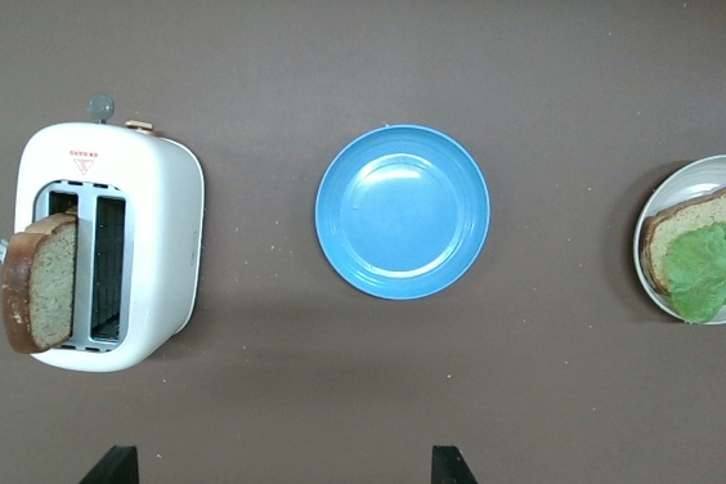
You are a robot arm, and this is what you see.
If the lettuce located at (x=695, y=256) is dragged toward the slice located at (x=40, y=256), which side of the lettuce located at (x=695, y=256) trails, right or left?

right

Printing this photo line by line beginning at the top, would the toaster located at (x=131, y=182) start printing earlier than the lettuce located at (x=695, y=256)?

yes

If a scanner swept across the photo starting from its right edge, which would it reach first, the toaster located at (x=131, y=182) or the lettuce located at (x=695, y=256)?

the lettuce

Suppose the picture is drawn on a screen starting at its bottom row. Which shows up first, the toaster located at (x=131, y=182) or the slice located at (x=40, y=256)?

the slice

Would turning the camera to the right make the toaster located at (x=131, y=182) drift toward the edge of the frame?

yes

